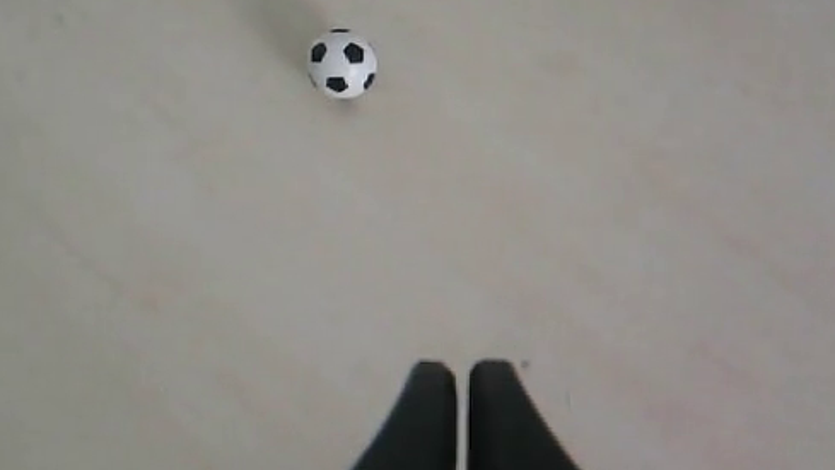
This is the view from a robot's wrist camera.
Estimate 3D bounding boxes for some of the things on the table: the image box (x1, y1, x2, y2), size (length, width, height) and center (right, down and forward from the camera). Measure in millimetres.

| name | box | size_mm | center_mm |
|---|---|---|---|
| black and white ball | [309, 29, 377, 99] | [31, 28, 33] | [-36, -82, 428] |

